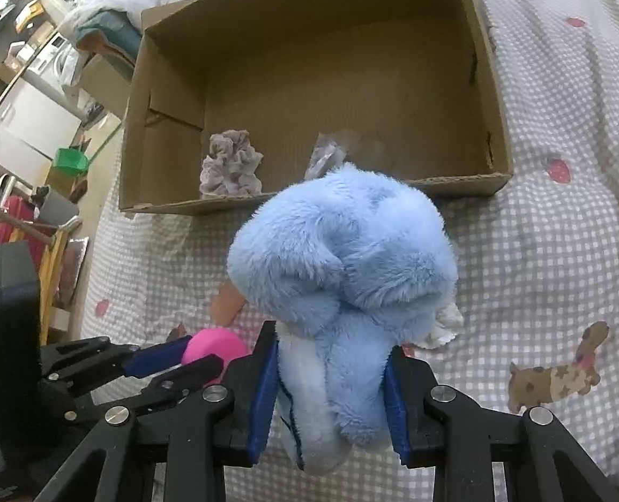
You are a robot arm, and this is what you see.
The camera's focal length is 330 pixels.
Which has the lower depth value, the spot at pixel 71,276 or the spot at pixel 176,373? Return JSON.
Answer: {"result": "spot at pixel 176,373"}
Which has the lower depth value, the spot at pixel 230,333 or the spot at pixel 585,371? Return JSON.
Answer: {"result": "spot at pixel 585,371"}
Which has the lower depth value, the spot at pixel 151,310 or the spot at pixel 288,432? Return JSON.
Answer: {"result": "spot at pixel 288,432"}
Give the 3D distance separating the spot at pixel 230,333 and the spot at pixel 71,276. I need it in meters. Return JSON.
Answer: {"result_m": 1.587}
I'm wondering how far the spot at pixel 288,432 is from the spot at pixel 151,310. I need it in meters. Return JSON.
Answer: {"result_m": 0.249}
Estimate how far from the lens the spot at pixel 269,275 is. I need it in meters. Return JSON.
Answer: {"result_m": 0.090}
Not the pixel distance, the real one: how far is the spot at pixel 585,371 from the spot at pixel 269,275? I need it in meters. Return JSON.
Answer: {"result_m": 0.190}
